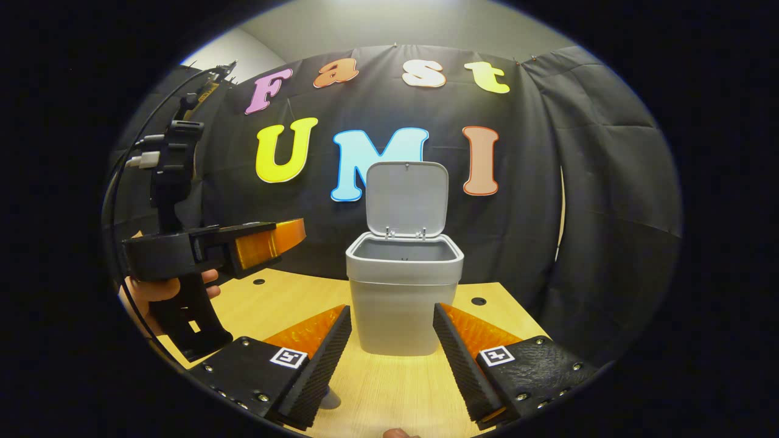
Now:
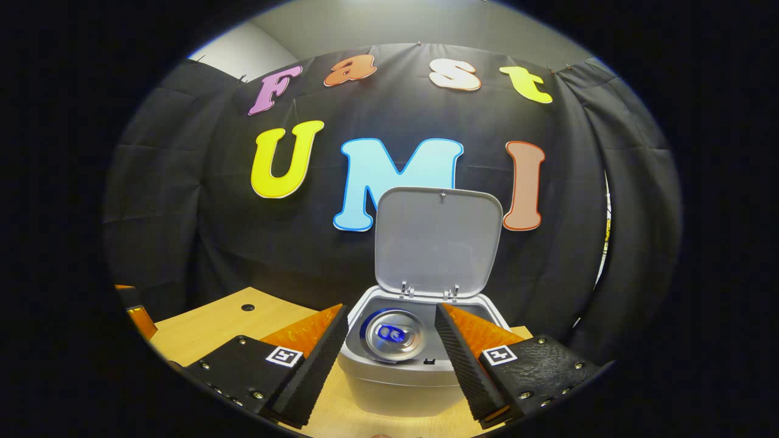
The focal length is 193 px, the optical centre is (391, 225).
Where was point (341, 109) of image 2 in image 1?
[331, 107]
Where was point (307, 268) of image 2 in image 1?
[310, 237]
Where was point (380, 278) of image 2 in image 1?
[371, 227]
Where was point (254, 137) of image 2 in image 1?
[254, 133]
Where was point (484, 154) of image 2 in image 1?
[446, 138]
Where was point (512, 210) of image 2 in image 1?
[470, 179]
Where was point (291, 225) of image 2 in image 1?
[295, 202]
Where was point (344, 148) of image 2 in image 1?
[336, 139]
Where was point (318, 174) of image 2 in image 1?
[315, 160]
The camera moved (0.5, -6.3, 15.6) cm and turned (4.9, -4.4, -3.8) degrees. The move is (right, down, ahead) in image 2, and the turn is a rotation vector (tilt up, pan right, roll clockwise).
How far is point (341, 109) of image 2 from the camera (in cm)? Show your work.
In image 1: (331, 107)
Lens distortion: too large to triangulate
Estimated depth: about 50.8 cm
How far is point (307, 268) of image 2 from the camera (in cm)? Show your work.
In image 1: (310, 237)
Lens distortion: too large to triangulate
Estimated depth: about 57.7 cm
